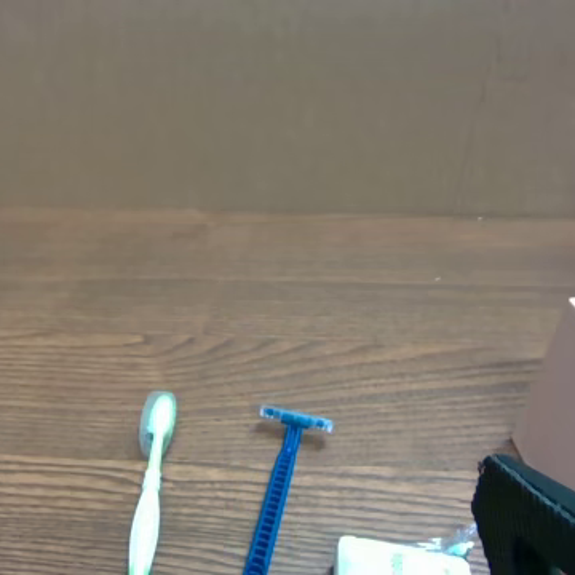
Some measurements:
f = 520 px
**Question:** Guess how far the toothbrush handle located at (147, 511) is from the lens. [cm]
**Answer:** 25.8 cm

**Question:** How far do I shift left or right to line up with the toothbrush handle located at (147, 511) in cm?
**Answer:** 3.8 cm to the left

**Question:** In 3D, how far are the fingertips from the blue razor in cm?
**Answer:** 22.4 cm

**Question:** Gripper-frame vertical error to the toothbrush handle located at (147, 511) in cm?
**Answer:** 14.1 cm down

